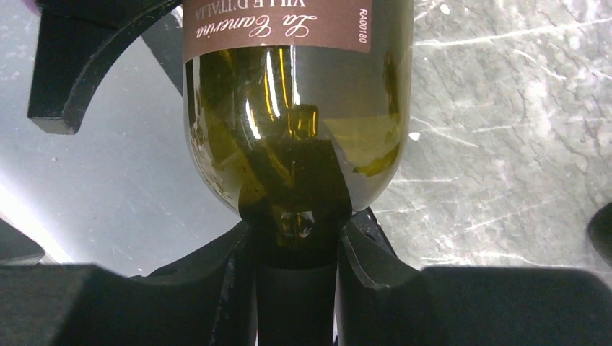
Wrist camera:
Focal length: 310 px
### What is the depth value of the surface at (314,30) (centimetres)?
Depth: 7.2 cm.

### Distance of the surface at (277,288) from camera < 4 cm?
no

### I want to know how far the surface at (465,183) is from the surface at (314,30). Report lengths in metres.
About 0.277 m apart.

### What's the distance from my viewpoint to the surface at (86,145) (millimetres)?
394 mm, roughly.

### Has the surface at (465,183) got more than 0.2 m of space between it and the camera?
yes

